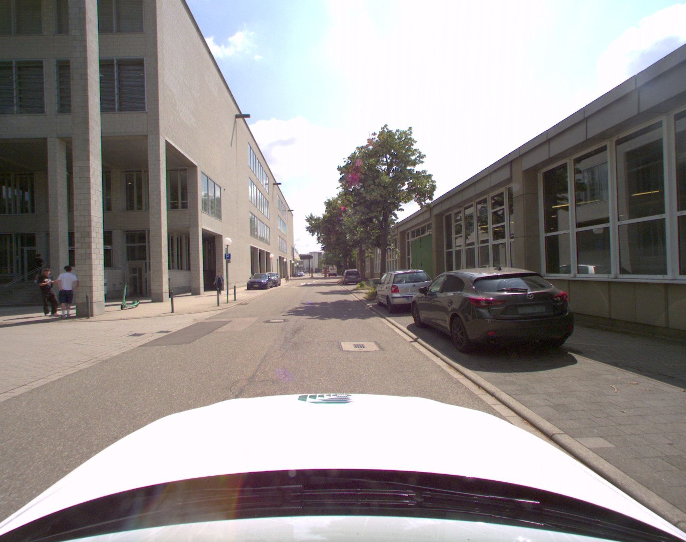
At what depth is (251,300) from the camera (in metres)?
18.3

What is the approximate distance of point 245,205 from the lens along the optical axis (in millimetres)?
36901

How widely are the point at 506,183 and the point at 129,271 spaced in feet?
77.8

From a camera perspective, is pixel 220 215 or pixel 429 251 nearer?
pixel 429 251

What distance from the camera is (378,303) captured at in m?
14.1

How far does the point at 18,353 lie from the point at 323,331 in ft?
21.8

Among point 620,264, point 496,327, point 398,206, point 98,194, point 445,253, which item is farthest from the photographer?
point 445,253

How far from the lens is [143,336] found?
8295mm

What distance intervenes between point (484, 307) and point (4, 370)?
8227 millimetres

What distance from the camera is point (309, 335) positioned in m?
7.85

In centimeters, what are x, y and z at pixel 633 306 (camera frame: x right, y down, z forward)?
(595, 72, 723)

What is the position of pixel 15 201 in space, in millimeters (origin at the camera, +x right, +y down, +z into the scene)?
(-23401, -4886, 21713)

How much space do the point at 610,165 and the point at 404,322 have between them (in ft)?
19.4

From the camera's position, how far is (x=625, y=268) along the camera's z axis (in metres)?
8.69

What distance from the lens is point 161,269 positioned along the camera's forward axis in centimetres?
1690

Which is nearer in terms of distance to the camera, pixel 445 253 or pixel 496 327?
pixel 496 327

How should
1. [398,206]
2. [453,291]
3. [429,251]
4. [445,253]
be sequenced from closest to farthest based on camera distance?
[453,291] → [398,206] → [445,253] → [429,251]

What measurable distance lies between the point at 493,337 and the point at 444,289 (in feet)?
5.54

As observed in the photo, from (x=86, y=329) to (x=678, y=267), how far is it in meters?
15.0

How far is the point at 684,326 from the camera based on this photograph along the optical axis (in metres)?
6.30

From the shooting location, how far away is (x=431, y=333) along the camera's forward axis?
305 inches

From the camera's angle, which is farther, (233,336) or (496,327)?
(233,336)

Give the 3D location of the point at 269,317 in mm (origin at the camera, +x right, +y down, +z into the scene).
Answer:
(-2597, 1583, 11153)
